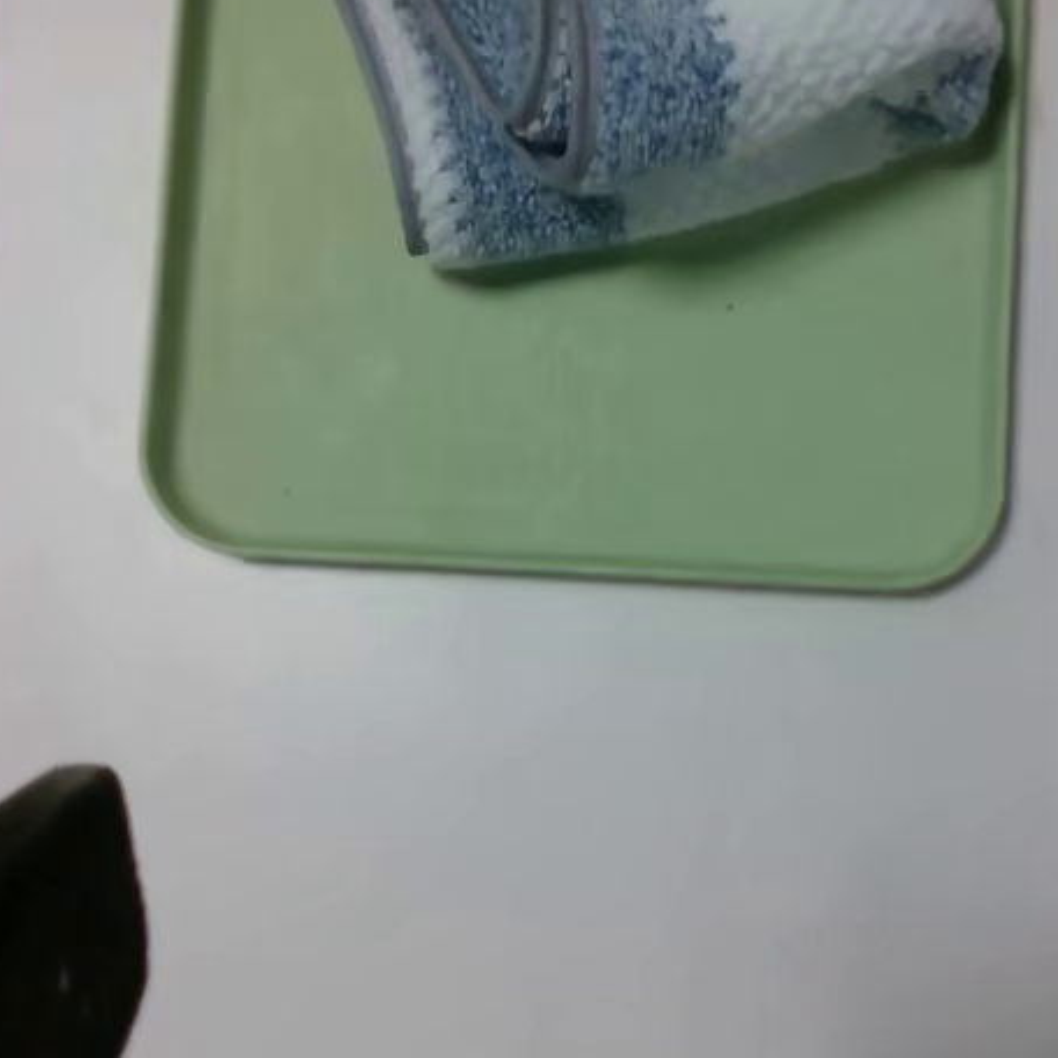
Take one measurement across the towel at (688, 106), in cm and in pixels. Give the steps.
Real size ≈ 17.6 cm
Edge pixels: (377, 106), (984, 106)
Apparent size = 984 − 377 = 607 px
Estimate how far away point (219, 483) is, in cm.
44.3
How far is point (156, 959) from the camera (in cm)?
42.9
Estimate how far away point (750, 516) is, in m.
0.436
